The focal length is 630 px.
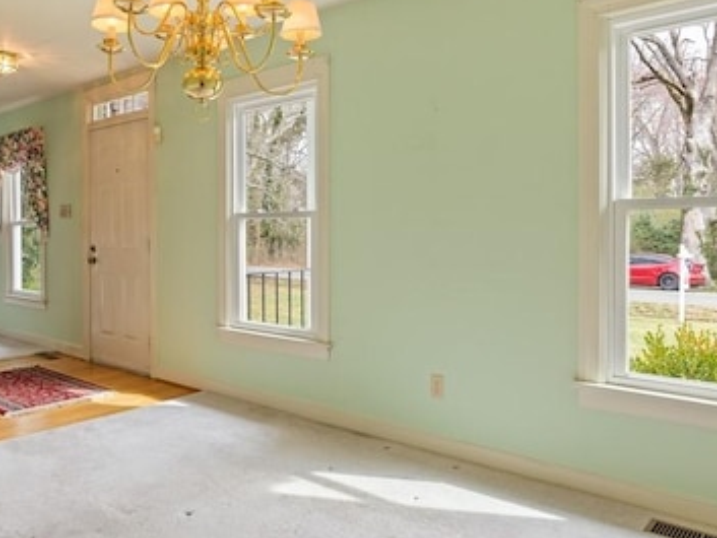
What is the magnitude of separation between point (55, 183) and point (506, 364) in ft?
14.5

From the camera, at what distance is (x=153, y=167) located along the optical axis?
4684mm

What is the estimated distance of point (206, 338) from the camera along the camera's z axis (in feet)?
14.7

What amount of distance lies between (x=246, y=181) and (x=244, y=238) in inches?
15.5

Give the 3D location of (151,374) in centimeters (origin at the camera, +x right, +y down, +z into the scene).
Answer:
(-165, 84, 486)

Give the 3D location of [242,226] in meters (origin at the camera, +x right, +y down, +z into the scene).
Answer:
(-0.81, -0.30, 4.31)

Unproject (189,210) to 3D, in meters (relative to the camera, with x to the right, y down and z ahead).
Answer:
(-1.24, -0.43, 4.50)

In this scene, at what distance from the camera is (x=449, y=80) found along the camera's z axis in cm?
329

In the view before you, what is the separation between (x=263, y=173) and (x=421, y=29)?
1.42 meters

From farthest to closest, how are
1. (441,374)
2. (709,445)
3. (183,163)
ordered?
1. (183,163)
2. (441,374)
3. (709,445)

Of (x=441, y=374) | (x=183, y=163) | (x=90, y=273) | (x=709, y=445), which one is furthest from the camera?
(x=90, y=273)

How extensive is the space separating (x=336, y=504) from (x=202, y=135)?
2.73m

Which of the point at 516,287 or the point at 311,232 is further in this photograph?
the point at 311,232

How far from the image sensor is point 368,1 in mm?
3533

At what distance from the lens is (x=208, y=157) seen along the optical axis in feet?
14.3

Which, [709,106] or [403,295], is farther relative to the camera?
[403,295]

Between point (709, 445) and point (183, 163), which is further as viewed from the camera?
point (183, 163)

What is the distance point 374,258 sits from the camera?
363 cm

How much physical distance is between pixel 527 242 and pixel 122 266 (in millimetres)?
3328

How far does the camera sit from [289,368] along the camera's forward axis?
4053 mm

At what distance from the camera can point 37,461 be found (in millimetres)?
3021

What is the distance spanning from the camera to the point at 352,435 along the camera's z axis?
3.66 metres

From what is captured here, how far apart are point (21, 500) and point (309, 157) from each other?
247 cm
